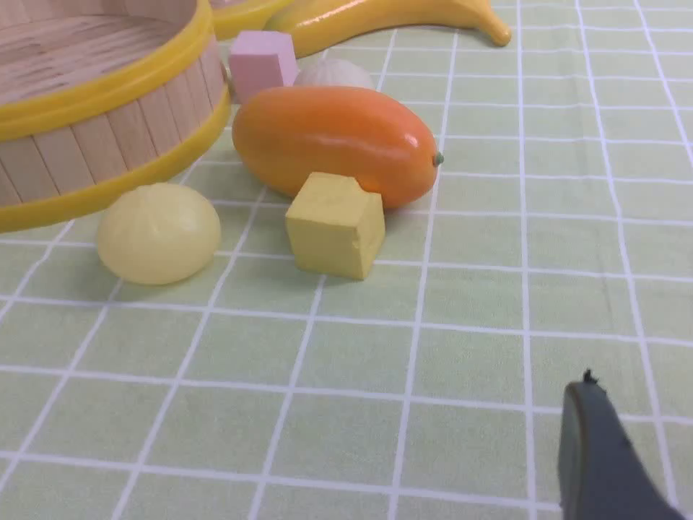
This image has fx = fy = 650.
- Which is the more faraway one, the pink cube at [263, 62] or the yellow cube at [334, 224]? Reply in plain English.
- The farther one is the pink cube.
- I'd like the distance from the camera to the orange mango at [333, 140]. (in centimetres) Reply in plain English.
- 31.9 centimeters, roughly.
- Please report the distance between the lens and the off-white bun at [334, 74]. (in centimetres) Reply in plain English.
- Maybe 38.0 centimeters.
